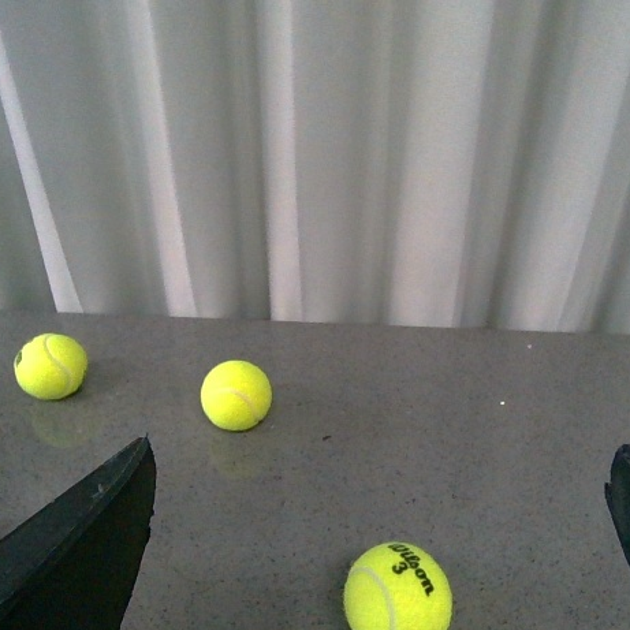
<question>In the image seen by the wrist camera, must the arm shift upward or downward to aim at the tennis ball seen at (396,593)?</question>
<answer>Shift down.</answer>
<question>Ignoring left-right and up-down, how far ahead of the fingers along the approach axis is the tennis ball seen at (396,593)? Measure in cm.</question>
<answer>Roughly 12.1 centimeters ahead of the tips.</answer>
<question>For alignment with the tennis ball seen at (396,593), what lateral step should the arm take? Measure in cm.</question>
<answer>Roughly 3.1 centimeters right for the tennis ball seen at (396,593).</answer>
